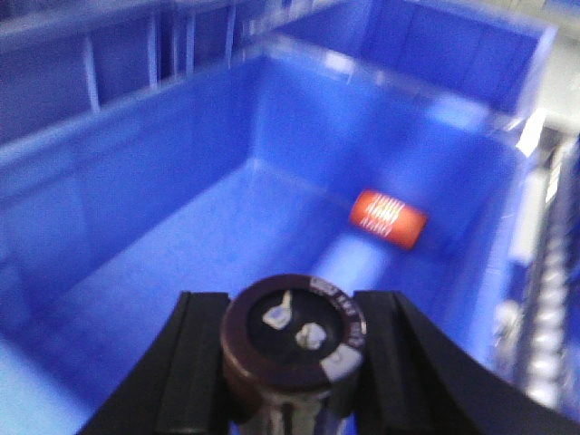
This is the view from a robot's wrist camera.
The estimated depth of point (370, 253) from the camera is 49 cm.
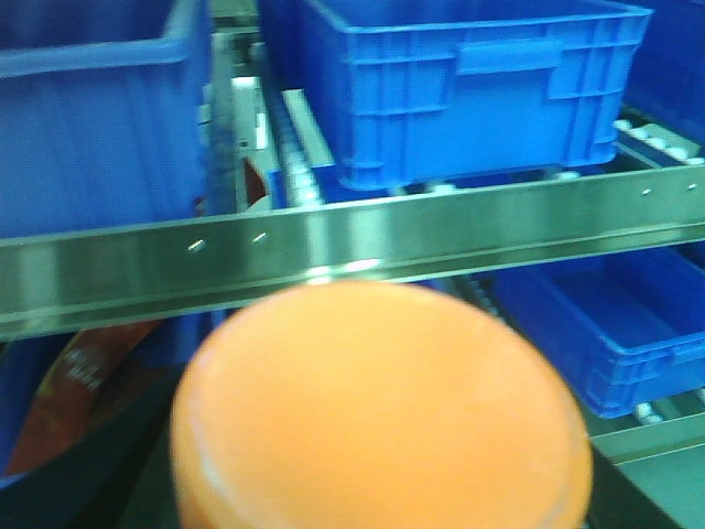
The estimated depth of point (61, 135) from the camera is 44 cm.
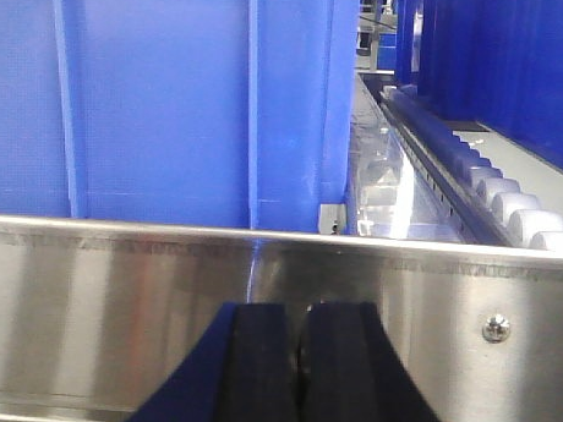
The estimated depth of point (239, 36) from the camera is 22 cm.
